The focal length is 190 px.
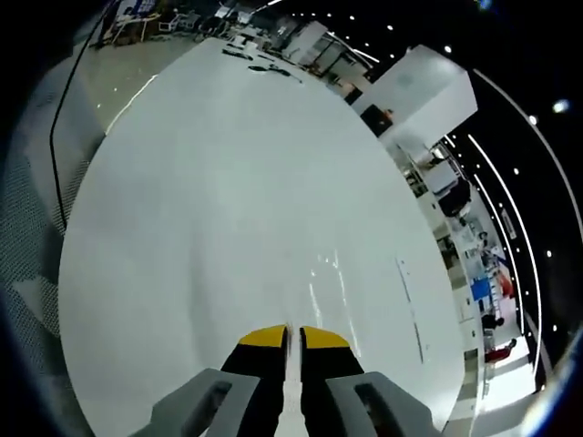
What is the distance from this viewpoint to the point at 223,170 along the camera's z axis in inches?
9.54

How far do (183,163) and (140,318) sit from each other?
19.0 centimetres

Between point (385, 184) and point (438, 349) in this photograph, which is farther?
point (385, 184)

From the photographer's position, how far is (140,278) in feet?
0.43

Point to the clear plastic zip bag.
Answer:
[320,289]

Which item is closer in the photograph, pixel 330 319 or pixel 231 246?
pixel 231 246

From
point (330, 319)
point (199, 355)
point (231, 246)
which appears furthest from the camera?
point (330, 319)

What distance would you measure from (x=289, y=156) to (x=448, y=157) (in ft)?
19.80

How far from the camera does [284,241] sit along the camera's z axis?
0.24 meters

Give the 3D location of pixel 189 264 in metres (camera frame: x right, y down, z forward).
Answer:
(-0.099, 0.030, 0.166)

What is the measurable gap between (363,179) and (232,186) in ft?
1.31

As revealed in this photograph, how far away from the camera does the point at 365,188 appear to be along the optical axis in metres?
0.49

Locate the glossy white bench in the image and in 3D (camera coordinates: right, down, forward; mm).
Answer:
(209,183), at (-103, -63, 221)

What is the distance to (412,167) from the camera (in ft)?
7.74

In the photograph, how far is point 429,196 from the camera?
1777 mm

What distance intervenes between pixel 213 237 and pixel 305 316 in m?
0.14

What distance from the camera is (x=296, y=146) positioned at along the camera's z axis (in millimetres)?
383

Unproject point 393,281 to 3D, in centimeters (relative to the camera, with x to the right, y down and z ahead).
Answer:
(20.9, 10.1, 35.3)

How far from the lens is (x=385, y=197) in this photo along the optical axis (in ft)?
1.83
